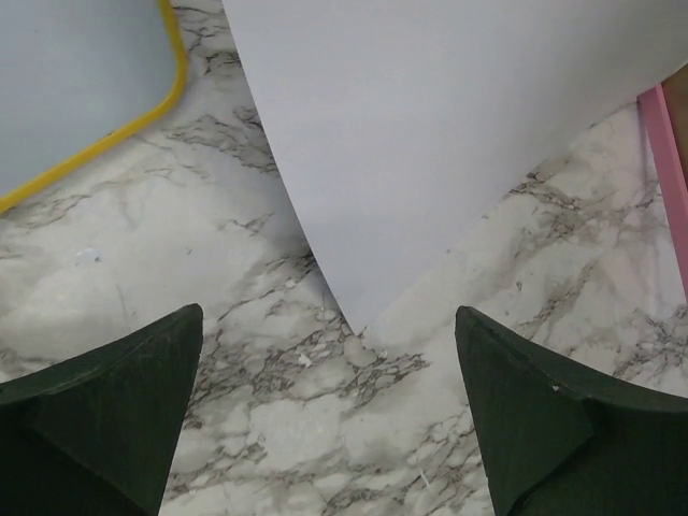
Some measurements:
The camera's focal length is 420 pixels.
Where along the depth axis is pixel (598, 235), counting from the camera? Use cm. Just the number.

38

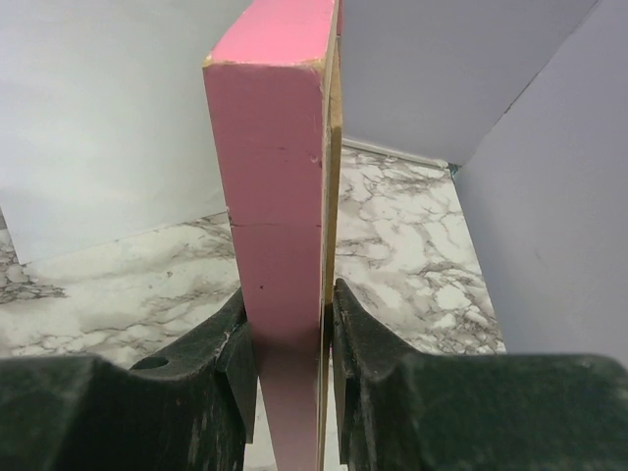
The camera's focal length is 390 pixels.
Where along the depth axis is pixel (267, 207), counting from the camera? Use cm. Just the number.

8

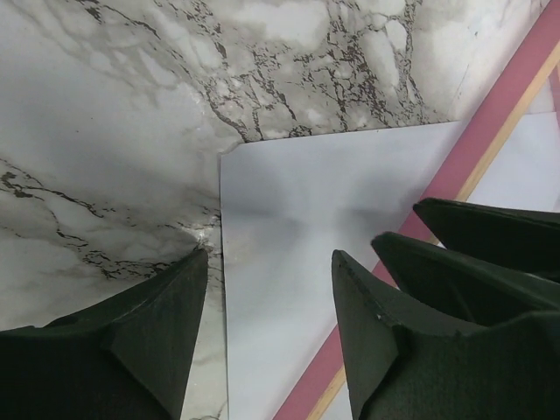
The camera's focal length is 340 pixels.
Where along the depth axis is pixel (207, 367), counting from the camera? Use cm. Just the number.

18

